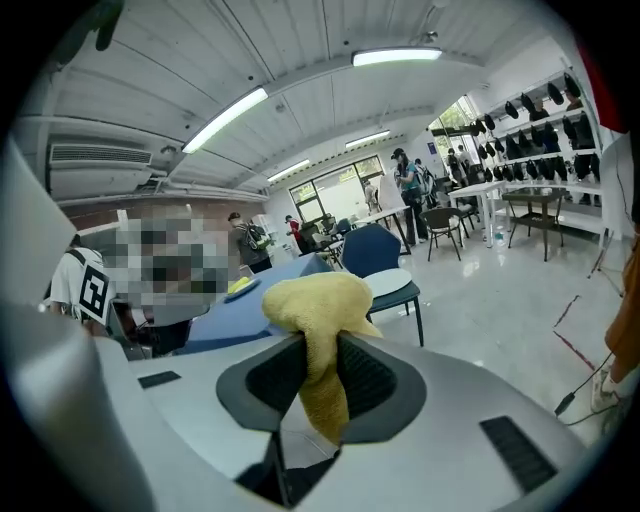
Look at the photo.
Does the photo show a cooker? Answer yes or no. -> no
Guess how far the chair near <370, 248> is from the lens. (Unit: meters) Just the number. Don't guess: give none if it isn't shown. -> 1.159
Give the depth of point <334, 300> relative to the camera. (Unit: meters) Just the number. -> 0.112
